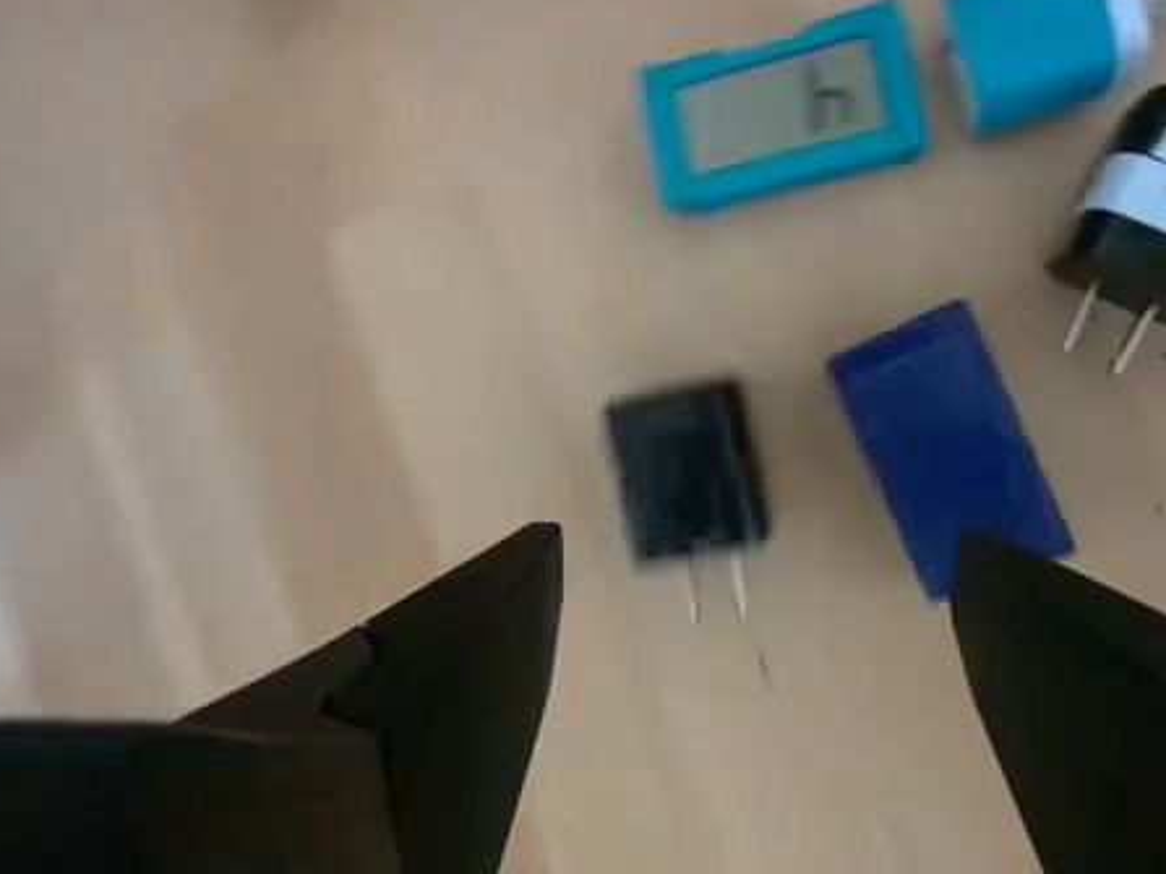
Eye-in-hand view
If the blue charger at [1047, 32] were pushed sideways until it fit snugly against the small black charger at [687, 468], which way would it travel in the photo, right or left?
=> left
Starting at the blue charger at [1047, 32] and applying the offset to the small black charger at [687, 468] twice, on which side of the small black charger at [687, 468] do you land, right or left?
=> left
